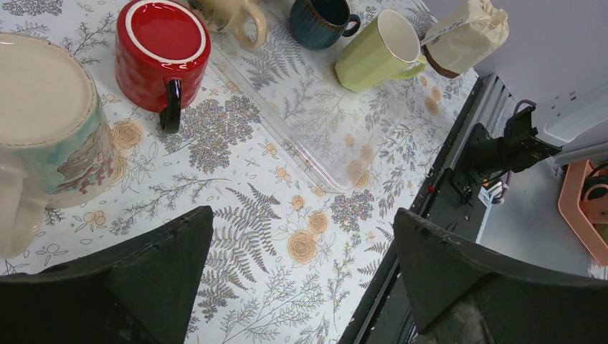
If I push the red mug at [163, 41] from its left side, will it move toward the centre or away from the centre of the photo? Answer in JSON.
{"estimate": "toward the centre"}

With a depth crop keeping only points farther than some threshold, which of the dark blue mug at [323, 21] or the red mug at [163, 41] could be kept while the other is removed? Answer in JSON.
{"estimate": "the dark blue mug"}

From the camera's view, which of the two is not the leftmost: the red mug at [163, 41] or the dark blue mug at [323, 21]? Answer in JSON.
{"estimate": "the dark blue mug"}

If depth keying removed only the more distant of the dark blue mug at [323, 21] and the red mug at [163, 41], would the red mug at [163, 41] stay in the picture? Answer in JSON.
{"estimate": "yes"}

